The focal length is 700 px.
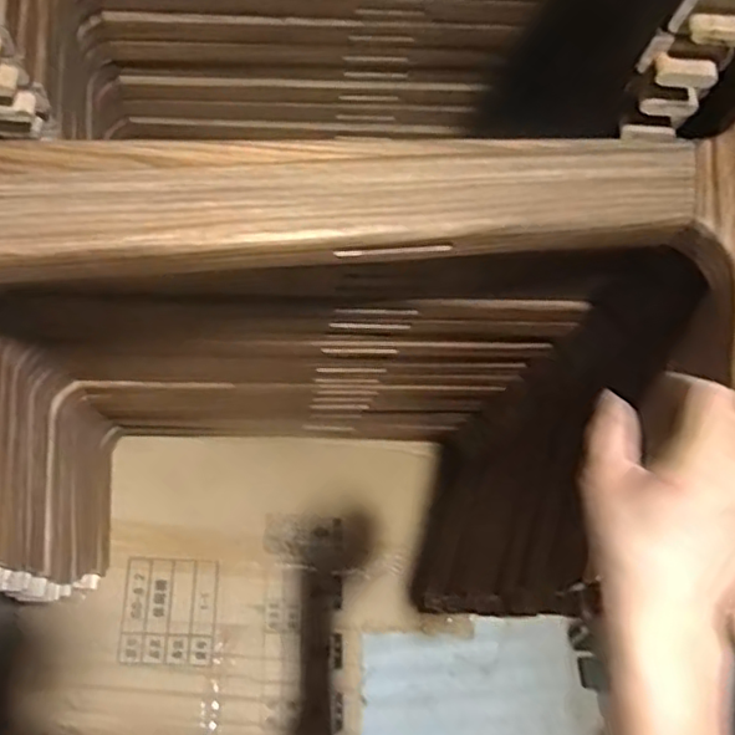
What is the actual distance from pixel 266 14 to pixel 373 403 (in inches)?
23.01

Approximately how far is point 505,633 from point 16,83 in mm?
1203

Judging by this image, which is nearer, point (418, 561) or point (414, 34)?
point (414, 34)

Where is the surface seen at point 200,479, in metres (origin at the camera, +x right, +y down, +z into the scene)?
(-0.355, 0.237, 1.441)

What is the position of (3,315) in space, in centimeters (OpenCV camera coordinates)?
(-38.2, -5.5, 68.6)

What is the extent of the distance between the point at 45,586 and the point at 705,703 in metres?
0.78

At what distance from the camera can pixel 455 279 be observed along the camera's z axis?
29.68 inches

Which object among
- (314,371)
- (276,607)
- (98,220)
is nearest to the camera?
(98,220)

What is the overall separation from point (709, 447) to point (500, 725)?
3.528ft

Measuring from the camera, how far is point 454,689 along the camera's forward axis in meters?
1.30

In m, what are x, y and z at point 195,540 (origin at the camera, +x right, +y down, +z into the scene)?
(-0.329, 0.330, 1.295)

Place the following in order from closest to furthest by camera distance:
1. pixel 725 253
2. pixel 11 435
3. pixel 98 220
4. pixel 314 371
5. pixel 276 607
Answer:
pixel 98 220 → pixel 725 253 → pixel 11 435 → pixel 314 371 → pixel 276 607

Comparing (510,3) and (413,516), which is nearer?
(510,3)

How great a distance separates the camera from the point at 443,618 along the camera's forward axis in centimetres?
131.8

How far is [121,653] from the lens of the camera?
119.4cm

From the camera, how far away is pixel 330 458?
1.47 m

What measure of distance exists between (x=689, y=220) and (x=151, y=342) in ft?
1.90

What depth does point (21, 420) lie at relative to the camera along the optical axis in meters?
0.80

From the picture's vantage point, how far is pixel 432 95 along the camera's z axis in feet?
3.72

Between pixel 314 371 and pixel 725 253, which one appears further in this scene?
pixel 314 371

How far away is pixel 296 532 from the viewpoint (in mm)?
1312

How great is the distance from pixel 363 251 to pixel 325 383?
1.517ft

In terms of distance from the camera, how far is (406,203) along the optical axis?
22.23 inches
